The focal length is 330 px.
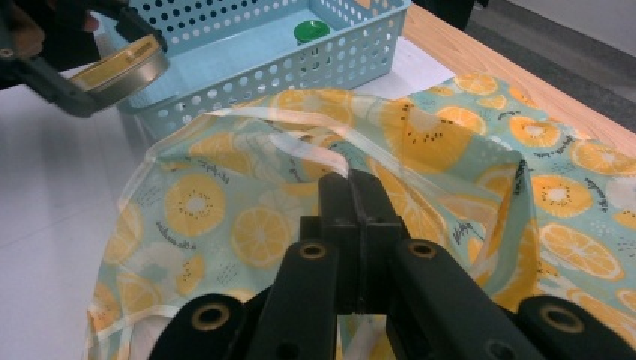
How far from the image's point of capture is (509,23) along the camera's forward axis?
62.41 inches

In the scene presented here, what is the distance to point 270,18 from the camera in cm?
46.9

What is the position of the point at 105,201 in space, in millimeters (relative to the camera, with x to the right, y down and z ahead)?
(-202, 21, 310)

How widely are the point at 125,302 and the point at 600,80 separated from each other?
5.730 feet

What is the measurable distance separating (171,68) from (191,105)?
0.602 feet

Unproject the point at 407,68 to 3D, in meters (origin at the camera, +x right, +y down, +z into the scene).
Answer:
(0.109, -0.135, 0.396)

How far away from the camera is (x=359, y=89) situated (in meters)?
0.38

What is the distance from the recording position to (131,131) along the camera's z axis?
36.3 cm

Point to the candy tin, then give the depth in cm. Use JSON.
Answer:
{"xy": [123, 63], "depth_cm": 20.4}

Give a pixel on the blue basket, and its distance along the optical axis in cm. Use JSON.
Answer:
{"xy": [300, 63], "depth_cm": 30.7}

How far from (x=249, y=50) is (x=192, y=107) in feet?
0.63

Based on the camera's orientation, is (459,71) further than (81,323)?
Yes

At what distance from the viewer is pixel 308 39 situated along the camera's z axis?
13.55 inches

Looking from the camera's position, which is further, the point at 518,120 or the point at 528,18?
the point at 528,18

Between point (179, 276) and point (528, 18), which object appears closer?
point (179, 276)

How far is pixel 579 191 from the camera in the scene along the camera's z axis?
270 millimetres

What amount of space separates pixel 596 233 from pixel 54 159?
510 mm

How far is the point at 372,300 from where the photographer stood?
0.08 meters

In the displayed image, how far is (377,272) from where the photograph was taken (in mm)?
83
